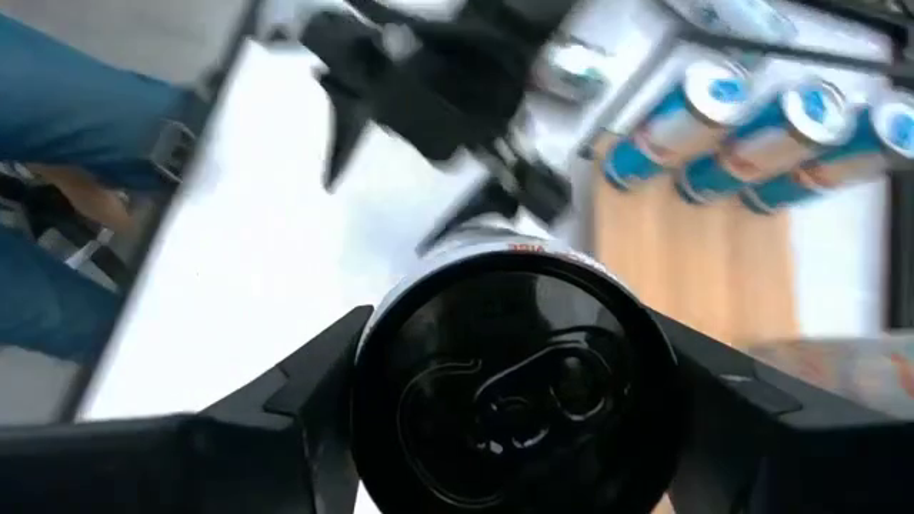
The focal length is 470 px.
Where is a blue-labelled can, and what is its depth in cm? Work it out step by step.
Pixel: (680, 133)
Edge pixels: (625, 189), (739, 67)
Apparent size = √((739 − 625)² + (189 − 67)²) = 167 px
Real size ≈ 12.7 cm
Depth = focal length × real size ÷ apparent size = 470 × 12.7 ÷ 167 = 35.7 cm
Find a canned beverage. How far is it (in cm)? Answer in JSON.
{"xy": [801, 126], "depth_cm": 31.6}
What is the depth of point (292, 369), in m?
0.073
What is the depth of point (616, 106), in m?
0.514
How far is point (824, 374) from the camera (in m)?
0.333
